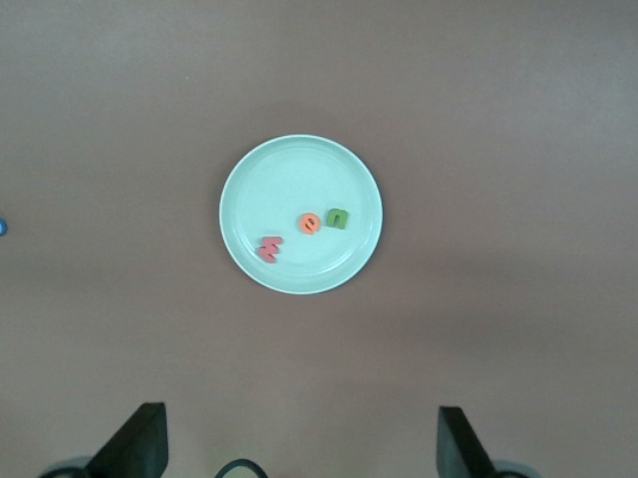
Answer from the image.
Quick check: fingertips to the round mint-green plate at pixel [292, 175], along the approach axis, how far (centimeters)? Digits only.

42.0

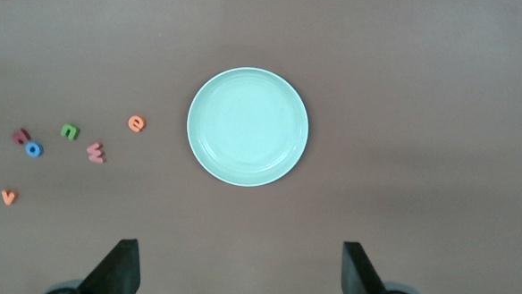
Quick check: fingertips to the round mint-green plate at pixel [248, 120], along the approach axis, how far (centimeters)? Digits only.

42.5

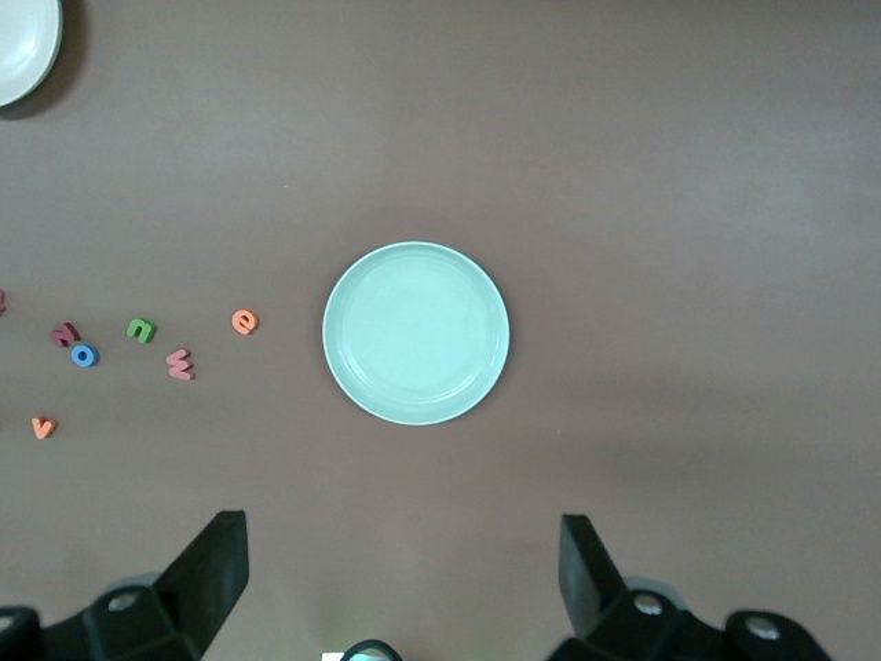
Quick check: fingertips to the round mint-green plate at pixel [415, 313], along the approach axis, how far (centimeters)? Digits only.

42.5

